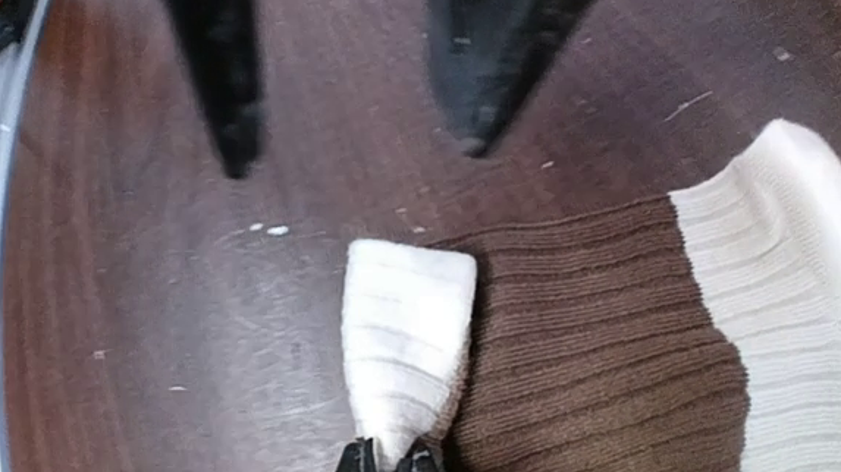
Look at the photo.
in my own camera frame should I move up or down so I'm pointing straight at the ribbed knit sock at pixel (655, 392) up
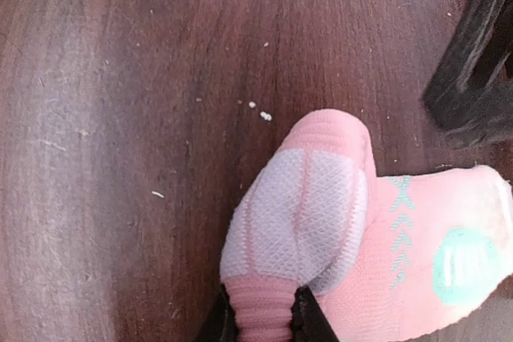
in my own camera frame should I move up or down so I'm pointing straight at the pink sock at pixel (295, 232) up
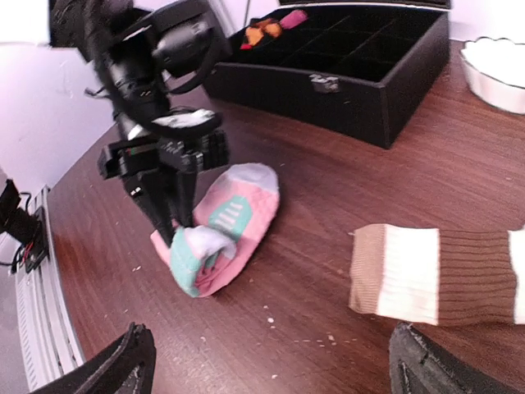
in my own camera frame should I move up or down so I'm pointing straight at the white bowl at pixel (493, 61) up
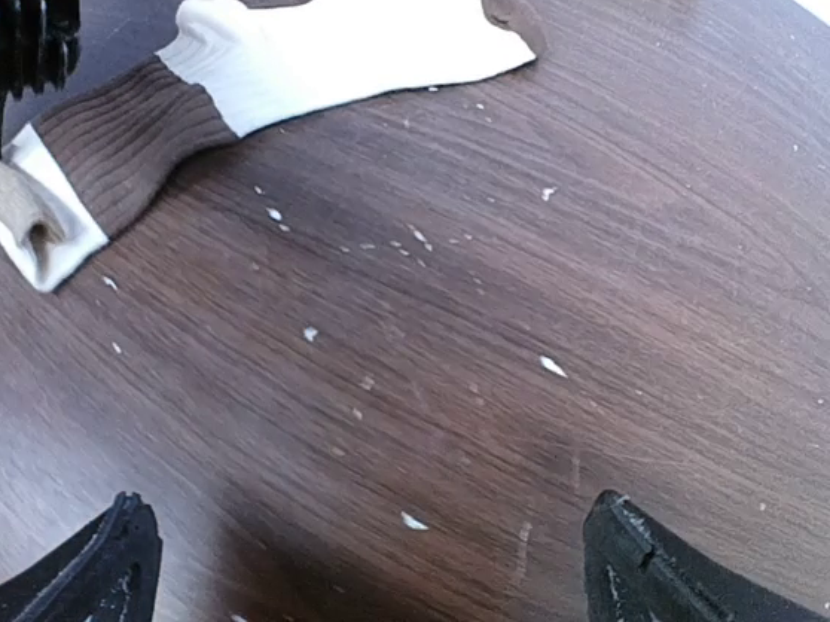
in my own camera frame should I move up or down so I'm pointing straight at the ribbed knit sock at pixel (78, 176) up
